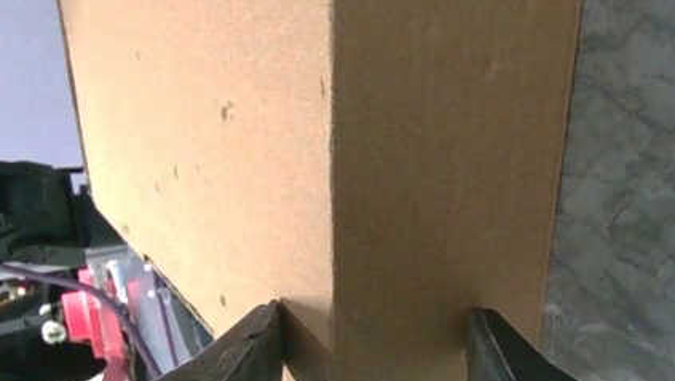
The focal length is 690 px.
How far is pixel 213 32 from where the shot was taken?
5.84 inches

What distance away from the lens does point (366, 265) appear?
12.4 centimetres

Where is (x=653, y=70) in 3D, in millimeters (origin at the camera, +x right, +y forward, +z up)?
(59, 124, 22)

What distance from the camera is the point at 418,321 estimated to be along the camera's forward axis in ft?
0.44

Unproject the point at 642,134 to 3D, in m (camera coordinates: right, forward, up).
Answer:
(0.058, 0.128, 0.011)

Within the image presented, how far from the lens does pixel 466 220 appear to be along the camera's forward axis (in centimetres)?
13.3

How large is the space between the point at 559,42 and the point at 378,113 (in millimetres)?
43

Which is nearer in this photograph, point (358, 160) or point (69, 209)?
point (358, 160)

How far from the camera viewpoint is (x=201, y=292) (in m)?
0.19

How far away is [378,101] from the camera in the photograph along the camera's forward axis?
0.381 feet

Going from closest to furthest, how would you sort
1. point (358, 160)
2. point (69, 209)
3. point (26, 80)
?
point (358, 160), point (69, 209), point (26, 80)

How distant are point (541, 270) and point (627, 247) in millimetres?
21

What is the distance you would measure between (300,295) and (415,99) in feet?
0.14

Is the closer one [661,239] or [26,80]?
[661,239]

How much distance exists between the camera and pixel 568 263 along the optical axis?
5.98 inches

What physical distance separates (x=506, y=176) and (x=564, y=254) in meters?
0.03

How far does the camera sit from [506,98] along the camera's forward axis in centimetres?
12.9

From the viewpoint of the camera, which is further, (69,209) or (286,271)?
(69,209)

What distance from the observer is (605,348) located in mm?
144

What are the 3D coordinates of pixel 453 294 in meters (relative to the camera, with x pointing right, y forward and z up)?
(0.024, 0.136, -0.021)

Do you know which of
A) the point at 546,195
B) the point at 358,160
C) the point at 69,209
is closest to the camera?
the point at 358,160

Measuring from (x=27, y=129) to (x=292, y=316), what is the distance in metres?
0.86

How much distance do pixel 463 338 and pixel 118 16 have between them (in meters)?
0.13
